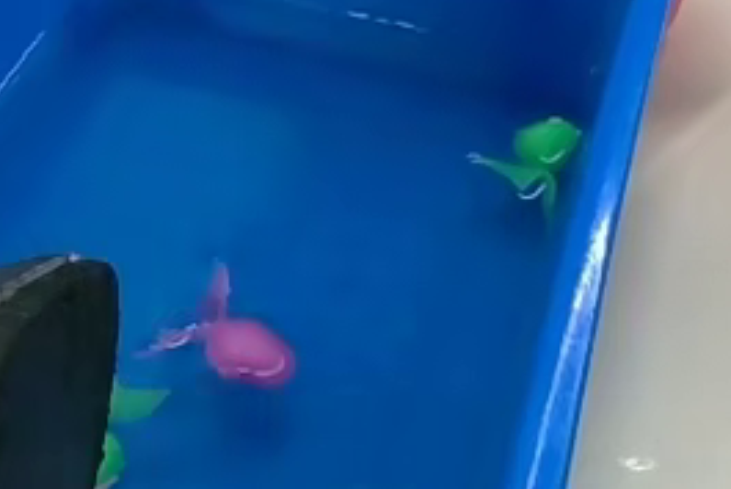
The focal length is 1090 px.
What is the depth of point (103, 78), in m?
0.355
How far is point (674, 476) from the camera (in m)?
0.280
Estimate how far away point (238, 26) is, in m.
0.369
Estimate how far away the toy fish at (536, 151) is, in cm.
34.1
